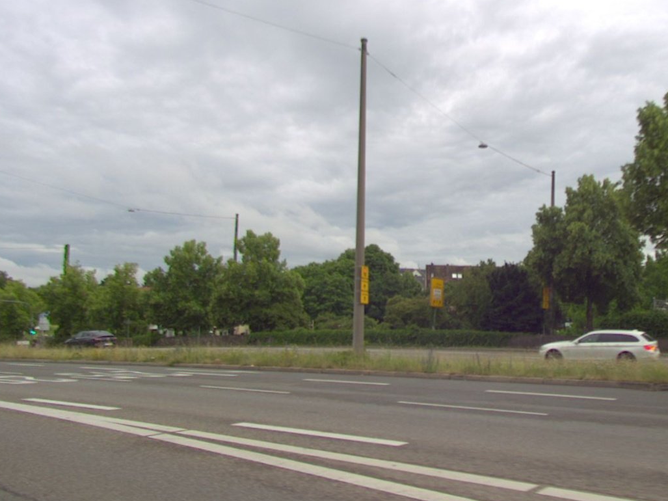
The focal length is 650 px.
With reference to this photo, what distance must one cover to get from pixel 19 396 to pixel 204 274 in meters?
48.0

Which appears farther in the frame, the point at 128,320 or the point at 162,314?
the point at 128,320

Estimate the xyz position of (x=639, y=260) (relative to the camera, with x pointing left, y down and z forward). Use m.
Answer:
(-19.70, 0.53, 39.56)

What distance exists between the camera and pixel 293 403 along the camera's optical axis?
1261cm

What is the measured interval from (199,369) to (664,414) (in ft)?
64.2

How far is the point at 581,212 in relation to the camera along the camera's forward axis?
3842cm

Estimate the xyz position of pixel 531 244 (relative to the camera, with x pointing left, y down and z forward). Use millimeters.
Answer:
(-13581, -444, 43282)

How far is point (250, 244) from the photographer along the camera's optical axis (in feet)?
186

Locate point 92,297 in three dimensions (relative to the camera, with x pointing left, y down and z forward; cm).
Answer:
(2682, 539, 7856)

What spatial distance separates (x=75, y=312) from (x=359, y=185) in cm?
6169

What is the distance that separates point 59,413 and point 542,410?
26.7 feet

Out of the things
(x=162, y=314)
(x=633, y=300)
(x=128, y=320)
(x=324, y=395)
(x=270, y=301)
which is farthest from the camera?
(x=128, y=320)

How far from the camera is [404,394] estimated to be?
46.8 ft

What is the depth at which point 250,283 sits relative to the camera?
181 feet

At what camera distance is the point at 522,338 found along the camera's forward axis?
39.3 m

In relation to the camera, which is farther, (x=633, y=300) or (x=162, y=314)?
(x=162, y=314)

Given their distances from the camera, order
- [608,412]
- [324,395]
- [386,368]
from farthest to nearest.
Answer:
[386,368]
[324,395]
[608,412]

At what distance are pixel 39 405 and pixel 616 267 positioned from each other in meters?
33.5

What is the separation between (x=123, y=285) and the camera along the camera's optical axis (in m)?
71.2

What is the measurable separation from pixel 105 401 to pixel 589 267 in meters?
30.3

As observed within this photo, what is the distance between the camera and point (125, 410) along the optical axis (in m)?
11.5

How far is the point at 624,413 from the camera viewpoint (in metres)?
10.3

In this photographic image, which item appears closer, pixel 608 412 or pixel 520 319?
pixel 608 412
